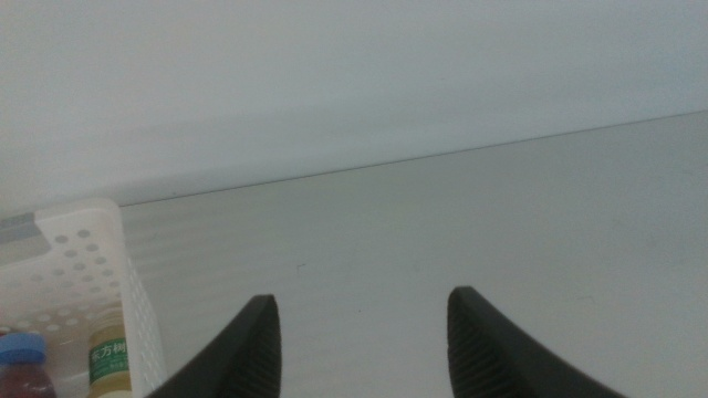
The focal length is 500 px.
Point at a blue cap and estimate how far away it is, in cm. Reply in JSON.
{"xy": [23, 346], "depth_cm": 36.4}
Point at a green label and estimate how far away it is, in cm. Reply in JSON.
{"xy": [108, 353], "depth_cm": 38.6}
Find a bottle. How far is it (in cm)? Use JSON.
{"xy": [25, 381], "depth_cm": 35.6}
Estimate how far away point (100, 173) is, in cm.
53.7
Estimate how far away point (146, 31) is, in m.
0.44
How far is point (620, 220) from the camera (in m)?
0.54
